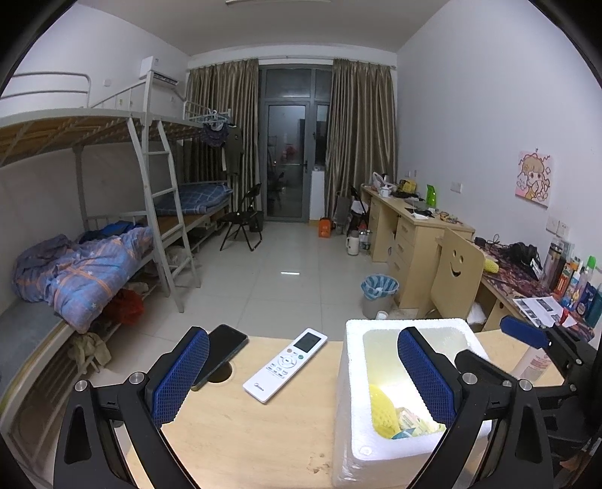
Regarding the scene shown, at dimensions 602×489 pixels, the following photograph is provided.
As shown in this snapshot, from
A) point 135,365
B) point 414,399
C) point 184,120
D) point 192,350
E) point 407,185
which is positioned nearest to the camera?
point 192,350

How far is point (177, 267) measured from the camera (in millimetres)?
1667

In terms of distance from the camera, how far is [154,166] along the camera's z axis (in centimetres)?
253.1

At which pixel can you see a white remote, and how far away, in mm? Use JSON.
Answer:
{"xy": [286, 365], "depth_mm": 373}

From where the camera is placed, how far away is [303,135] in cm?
321.1

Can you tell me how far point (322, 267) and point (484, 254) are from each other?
5.787 feet

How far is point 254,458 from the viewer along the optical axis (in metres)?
0.227

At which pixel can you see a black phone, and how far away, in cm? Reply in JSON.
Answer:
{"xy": [222, 350], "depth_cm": 40.1}

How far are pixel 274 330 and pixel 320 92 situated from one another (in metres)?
3.412

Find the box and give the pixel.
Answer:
(406, 324)

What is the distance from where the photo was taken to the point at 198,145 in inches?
121.16

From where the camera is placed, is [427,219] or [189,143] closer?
[427,219]

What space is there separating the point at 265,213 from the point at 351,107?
218.5cm

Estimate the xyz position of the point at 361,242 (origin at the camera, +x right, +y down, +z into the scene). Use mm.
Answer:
(710, -233, 2708)

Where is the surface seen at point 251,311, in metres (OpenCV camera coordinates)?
(-0.380, 0.369, 1.680)

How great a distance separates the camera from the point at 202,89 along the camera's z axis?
2669mm

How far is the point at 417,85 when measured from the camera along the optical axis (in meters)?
2.011

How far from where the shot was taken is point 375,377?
0.926 feet

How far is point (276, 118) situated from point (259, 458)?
382.5 centimetres

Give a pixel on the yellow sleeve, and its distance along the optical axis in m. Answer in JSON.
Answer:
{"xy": [382, 410], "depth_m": 0.229}

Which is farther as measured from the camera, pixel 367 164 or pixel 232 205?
pixel 232 205
